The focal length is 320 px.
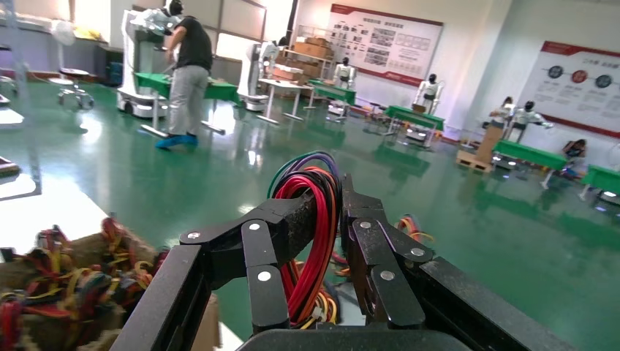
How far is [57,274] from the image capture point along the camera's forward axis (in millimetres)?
460

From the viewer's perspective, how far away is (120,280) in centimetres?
45.8

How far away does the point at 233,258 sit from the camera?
0.109m

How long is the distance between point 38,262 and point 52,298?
6.2 centimetres

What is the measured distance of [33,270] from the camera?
1.522 ft

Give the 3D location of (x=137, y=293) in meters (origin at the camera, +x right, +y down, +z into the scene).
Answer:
(-0.259, 0.171, 0.469)

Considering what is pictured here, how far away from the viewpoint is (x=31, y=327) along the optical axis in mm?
399

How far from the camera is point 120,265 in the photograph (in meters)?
0.537

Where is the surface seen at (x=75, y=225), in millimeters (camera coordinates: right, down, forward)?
(-739, 147, 985)

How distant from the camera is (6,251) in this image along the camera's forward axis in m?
0.440

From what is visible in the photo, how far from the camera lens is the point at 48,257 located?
46.1 centimetres

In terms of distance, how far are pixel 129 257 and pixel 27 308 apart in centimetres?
15.9

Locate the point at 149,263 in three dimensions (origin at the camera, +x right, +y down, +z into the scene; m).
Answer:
(-0.263, 0.137, 0.512)

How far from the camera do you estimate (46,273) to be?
0.457 meters

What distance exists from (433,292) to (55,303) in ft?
1.782
